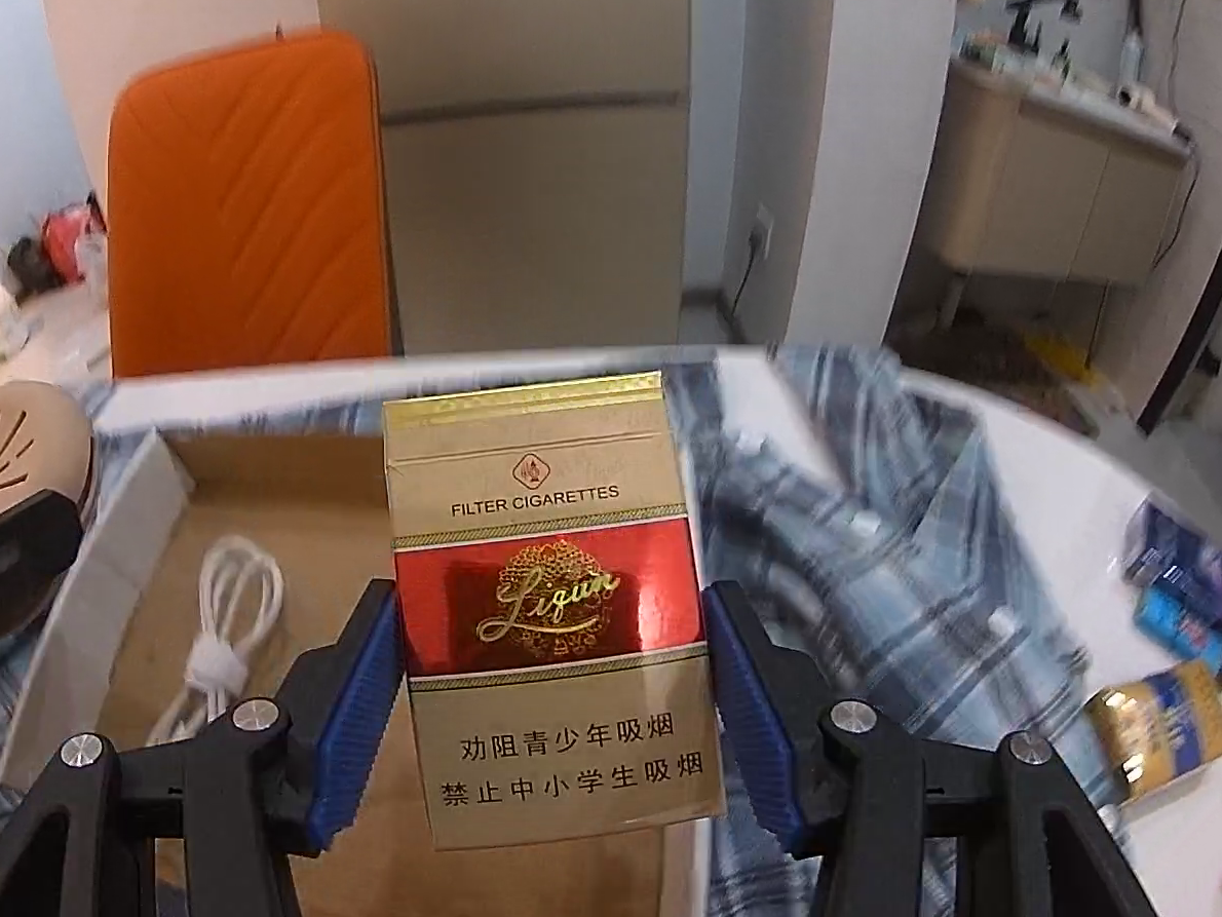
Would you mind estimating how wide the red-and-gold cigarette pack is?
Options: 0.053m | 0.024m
0.053m
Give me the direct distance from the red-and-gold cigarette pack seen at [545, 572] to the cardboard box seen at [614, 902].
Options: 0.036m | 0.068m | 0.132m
0.132m
